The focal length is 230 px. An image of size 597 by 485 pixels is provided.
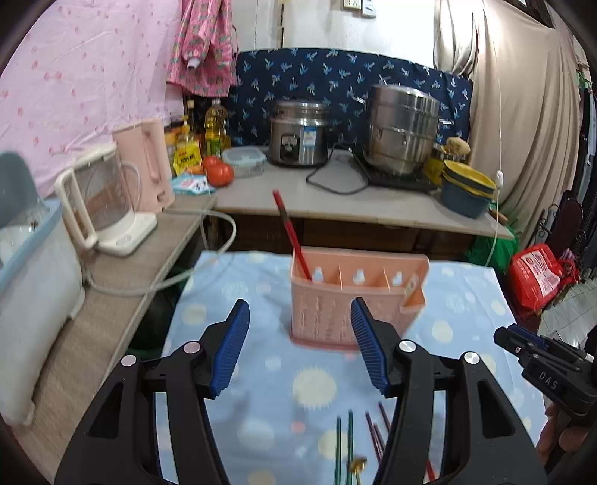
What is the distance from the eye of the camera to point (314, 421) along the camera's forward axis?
0.236 metres

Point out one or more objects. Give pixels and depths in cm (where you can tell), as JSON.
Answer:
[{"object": "pink jug", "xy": [146, 164], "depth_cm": 43.4}, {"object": "dotted blue cloth", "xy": [261, 377], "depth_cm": 28.9}, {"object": "glass kettle", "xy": [99, 203]}]

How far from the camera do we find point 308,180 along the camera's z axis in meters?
0.764

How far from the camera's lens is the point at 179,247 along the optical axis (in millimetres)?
424

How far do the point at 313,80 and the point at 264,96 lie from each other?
0.244 metres

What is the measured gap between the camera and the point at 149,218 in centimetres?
45.6

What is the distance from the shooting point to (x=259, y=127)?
1047 mm

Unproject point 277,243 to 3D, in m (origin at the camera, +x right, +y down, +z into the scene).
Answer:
(-0.076, 0.005, 0.806)

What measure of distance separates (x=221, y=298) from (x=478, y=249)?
3.244 ft

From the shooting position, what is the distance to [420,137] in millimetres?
643

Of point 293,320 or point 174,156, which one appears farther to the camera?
point 174,156

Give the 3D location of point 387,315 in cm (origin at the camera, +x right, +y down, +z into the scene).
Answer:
(11.6, 9.5, 27.2)

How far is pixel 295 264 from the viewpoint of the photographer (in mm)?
287

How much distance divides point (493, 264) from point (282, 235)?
36.42 inches

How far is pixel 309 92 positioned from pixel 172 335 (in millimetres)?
1059

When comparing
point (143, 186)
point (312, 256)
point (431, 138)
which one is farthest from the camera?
point (431, 138)

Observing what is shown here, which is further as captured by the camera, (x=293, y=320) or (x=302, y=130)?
(x=302, y=130)

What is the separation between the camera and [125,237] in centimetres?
39.1
